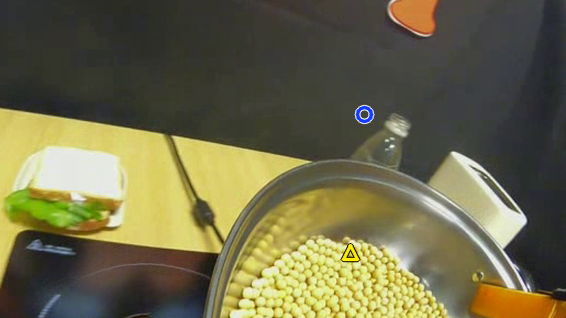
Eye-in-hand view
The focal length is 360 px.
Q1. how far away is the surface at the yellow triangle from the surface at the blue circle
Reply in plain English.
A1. Measured in 3D, the distance from the surface at the blue circle to the surface at the yellow triangle is 24.8 in.

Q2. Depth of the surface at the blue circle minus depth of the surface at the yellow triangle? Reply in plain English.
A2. The range offset of the surface at the blue circle beyond the surface at the yellow triangle is 22.8 in.

